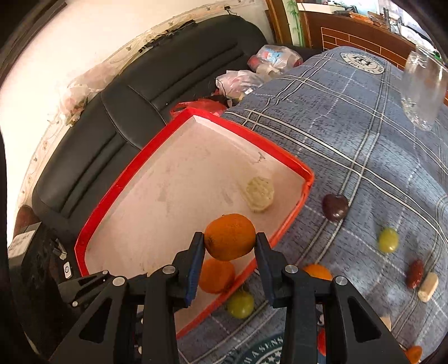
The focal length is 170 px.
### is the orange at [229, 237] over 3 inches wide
No.

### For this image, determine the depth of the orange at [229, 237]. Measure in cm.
Approximately 10.5 centimeters.

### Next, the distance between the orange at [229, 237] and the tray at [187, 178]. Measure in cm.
Approximately 12.9 centimeters.

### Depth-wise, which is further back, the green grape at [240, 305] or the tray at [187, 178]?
The tray.

